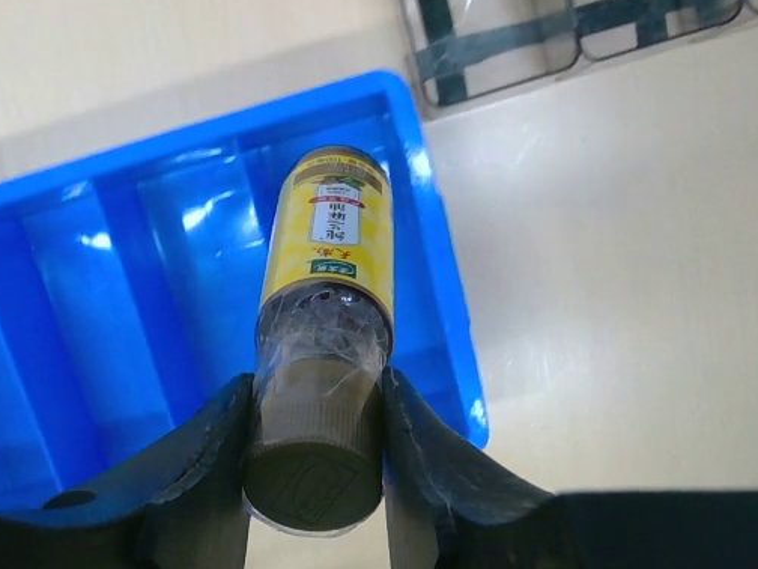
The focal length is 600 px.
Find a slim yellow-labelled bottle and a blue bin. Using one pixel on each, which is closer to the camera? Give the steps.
Slim yellow-labelled bottle: at (313, 461), depth ≈ 11.7 cm
Blue bin: at (53, 315), depth ≈ 39.0 cm
Comparison: 11.7 < 39.0
Answer: slim yellow-labelled bottle
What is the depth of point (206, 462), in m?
0.091
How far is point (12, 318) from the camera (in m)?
0.349
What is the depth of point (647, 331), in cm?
37.2
